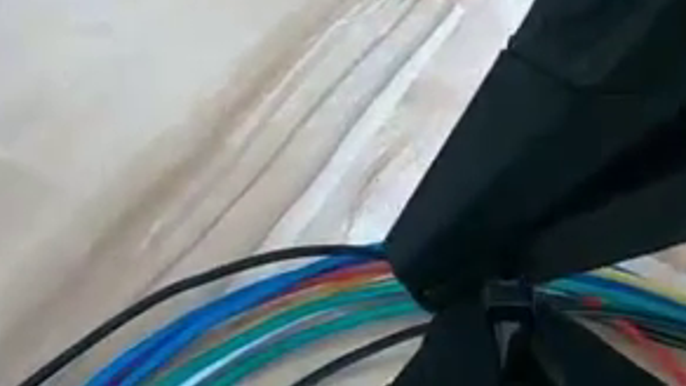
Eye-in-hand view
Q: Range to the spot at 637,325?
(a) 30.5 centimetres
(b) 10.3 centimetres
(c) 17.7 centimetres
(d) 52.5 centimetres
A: (c) 17.7 centimetres
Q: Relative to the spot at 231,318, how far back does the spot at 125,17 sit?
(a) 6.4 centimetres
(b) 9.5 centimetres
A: (a) 6.4 centimetres
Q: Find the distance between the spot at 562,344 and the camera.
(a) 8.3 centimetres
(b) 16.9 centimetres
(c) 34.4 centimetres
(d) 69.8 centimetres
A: (a) 8.3 centimetres
